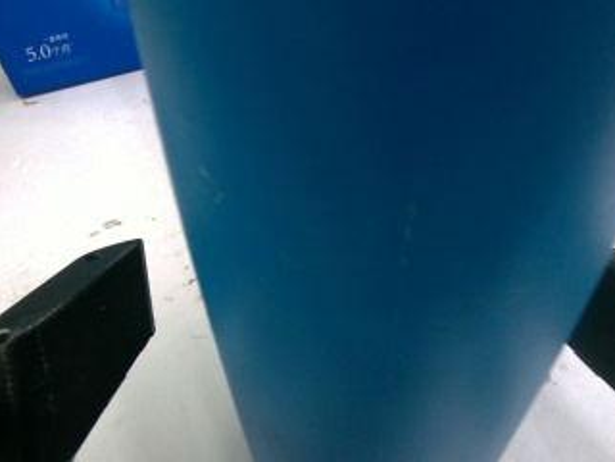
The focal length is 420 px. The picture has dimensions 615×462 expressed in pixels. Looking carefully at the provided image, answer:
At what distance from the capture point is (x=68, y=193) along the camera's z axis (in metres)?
0.240

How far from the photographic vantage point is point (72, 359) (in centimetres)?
6.9

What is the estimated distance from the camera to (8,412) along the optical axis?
0.057m

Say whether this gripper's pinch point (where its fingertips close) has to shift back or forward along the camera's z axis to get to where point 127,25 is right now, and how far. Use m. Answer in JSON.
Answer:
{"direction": "forward", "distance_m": 0.231}

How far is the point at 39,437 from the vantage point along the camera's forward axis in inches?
2.42

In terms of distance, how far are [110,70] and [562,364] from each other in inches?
14.98

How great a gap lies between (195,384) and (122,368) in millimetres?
74

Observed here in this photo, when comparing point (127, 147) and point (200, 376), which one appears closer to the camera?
point (200, 376)

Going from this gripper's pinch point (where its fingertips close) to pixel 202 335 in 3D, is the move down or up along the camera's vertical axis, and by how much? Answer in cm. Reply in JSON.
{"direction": "down", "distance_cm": 3.5}

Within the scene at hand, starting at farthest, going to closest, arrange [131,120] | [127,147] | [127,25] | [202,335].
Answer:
[127,25] > [131,120] > [127,147] > [202,335]

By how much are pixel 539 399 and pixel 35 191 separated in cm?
27.0

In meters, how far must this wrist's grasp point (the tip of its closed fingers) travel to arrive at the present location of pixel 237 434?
0.075

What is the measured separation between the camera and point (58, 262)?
7.85 inches

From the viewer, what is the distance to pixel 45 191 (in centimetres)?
24.2

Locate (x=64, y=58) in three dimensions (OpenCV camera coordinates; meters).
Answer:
(-0.193, -0.137, 0.332)

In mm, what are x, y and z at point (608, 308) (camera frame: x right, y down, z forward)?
(59, 15, 80)

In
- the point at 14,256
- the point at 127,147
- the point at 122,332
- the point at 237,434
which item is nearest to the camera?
the point at 122,332

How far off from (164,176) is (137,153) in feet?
0.118

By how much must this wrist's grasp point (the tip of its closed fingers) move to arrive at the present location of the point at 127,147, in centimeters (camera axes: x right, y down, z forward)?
(-12.8, -6.1, 16.3)

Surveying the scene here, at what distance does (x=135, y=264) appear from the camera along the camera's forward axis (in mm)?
89

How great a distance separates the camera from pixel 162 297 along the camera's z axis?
0.598ft

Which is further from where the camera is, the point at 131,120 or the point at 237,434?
the point at 131,120

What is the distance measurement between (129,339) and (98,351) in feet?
0.036

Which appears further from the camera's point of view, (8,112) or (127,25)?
(127,25)

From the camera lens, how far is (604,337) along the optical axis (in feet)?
0.267

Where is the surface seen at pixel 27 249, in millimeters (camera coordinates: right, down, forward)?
(-139, 9, 208)
